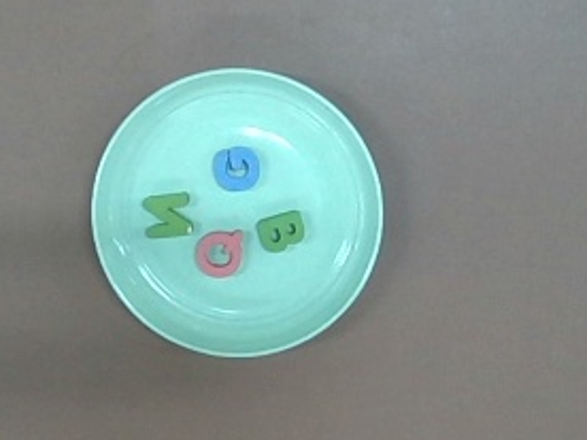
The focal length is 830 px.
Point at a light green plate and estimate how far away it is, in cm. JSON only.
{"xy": [239, 271], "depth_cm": 59.1}
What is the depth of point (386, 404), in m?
0.612
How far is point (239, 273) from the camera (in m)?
0.591
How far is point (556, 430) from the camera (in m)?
0.612
